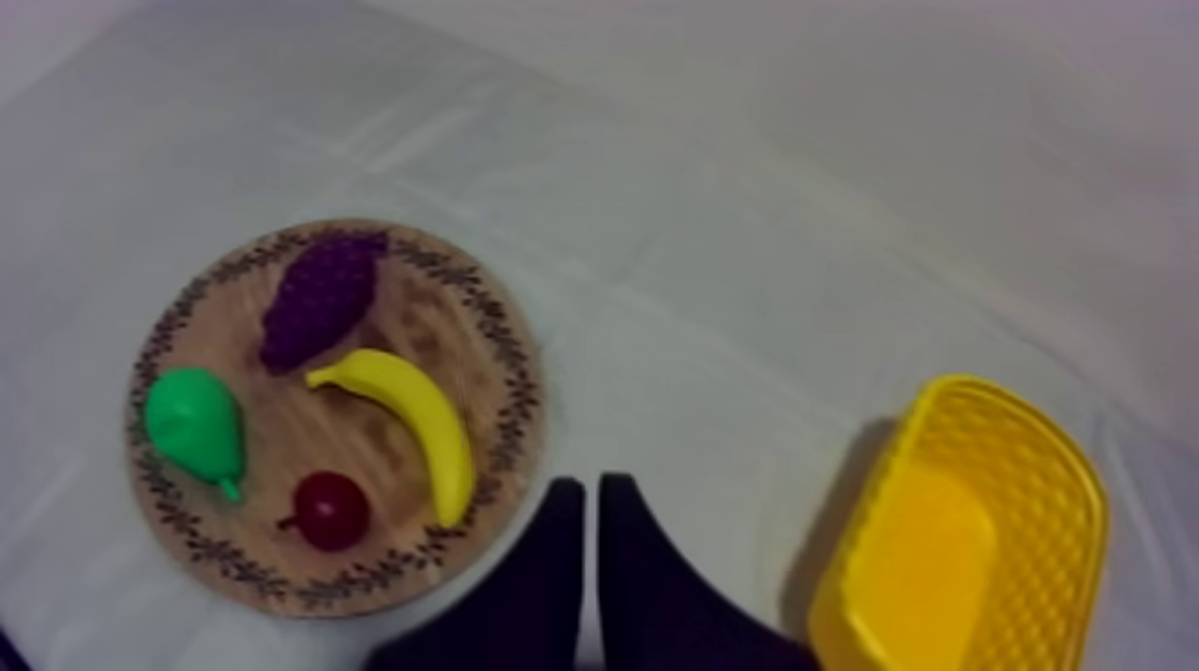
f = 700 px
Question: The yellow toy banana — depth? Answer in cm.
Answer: 43.0 cm

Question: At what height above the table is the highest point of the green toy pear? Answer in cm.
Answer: 5.8 cm

